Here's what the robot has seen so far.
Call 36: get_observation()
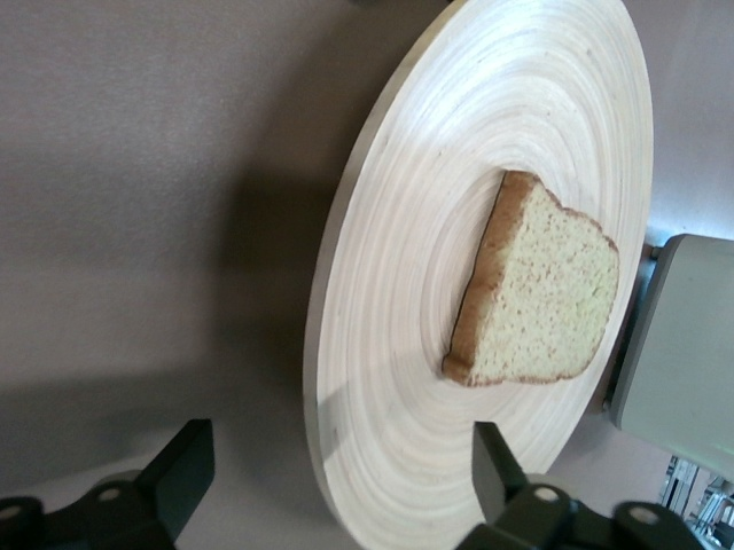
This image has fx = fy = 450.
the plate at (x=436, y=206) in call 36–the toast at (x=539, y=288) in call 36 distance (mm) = 100
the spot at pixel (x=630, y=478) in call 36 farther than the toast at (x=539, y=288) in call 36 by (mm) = 496
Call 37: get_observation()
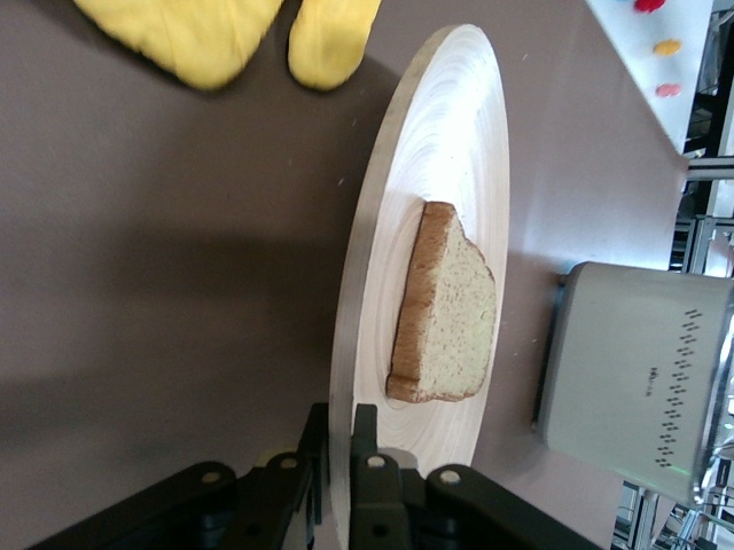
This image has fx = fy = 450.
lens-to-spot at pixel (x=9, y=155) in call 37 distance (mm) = 154
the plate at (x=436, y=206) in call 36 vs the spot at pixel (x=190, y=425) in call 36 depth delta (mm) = 59
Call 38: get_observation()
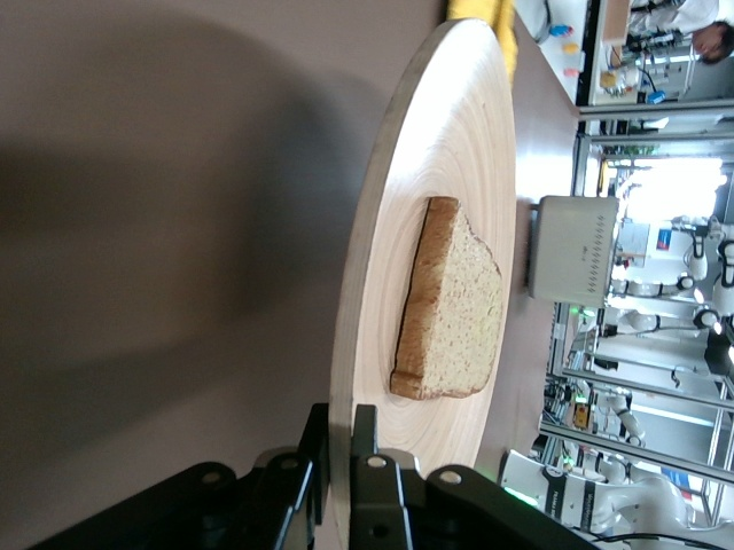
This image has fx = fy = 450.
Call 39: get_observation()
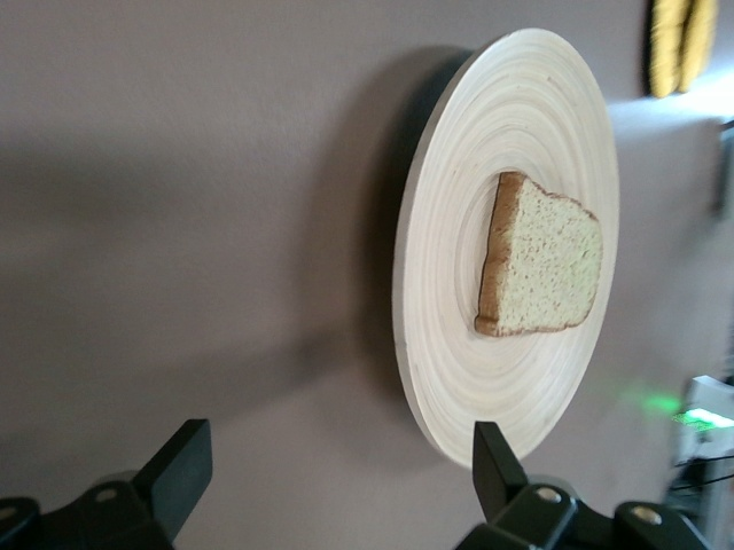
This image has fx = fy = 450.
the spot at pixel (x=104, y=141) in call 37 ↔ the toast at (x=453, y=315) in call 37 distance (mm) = 201
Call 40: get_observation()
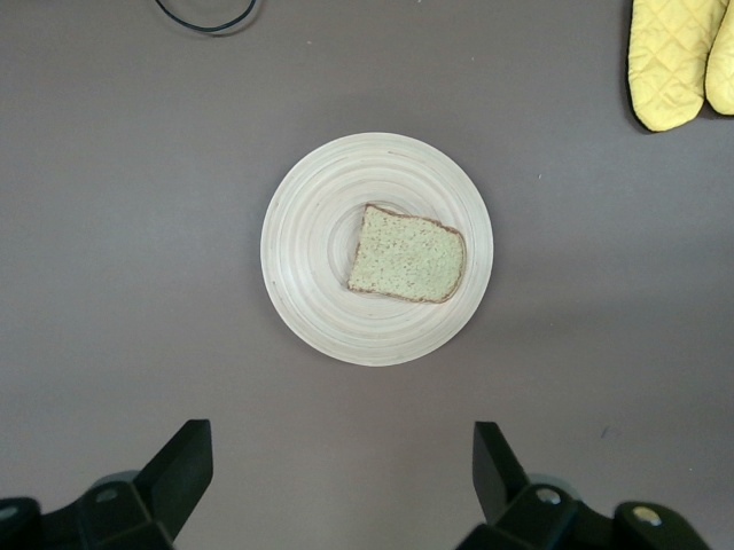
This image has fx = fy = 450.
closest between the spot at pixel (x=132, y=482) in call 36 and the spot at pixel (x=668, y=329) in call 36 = spot at pixel (x=132, y=482) in call 36
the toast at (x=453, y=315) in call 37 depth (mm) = 275
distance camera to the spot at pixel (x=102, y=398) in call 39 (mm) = 163
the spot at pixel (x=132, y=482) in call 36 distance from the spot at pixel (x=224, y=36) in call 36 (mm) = 130
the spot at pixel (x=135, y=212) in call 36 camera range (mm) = 132
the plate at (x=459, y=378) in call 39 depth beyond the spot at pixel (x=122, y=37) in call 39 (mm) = 152
